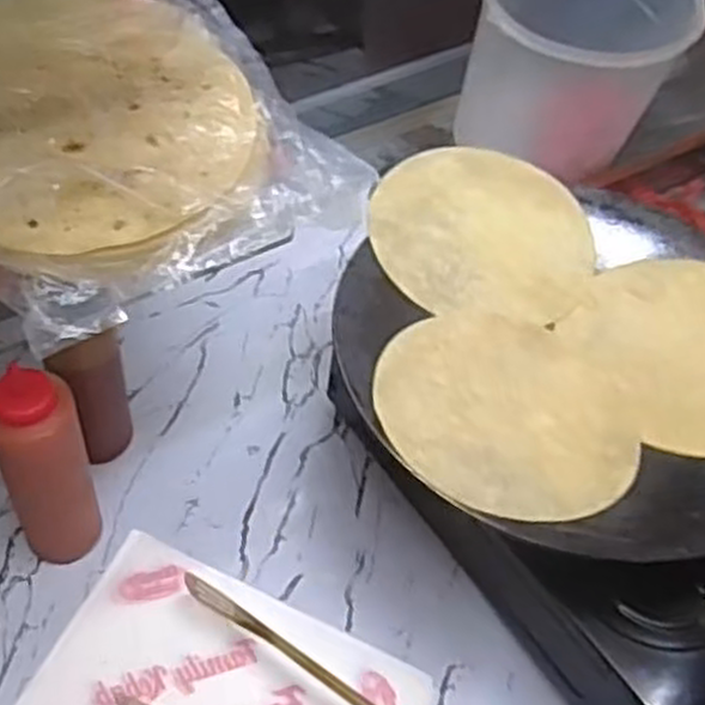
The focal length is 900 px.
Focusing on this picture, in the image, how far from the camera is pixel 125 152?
524mm

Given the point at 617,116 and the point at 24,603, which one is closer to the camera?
the point at 24,603

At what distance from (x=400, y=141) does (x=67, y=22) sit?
0.497 meters

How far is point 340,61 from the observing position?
1119 mm

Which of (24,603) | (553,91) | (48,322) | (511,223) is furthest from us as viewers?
(553,91)

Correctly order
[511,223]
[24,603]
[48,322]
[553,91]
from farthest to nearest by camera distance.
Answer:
[553,91] → [511,223] → [24,603] → [48,322]

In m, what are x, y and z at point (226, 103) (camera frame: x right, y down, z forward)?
(-0.083, -0.158, 0.565)

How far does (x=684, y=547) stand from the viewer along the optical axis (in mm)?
589

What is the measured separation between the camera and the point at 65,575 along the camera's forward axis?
66.2cm

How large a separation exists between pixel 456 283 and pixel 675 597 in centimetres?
26.4

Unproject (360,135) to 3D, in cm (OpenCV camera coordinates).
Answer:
(0.1, -25.4, 107.2)

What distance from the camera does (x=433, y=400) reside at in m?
0.634

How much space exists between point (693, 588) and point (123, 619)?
38.7 cm

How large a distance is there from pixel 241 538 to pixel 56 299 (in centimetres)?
29.8

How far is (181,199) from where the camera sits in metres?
0.509

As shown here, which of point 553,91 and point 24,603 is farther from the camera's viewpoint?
point 553,91

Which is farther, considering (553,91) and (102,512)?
(553,91)

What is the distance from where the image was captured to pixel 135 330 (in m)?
0.830

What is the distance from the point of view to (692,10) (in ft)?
3.037

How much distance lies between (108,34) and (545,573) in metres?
0.467

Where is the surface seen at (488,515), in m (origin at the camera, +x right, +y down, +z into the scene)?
(0.079, 0.101, 0.577)

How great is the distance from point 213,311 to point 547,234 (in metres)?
0.306

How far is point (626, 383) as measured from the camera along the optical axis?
26.67 inches
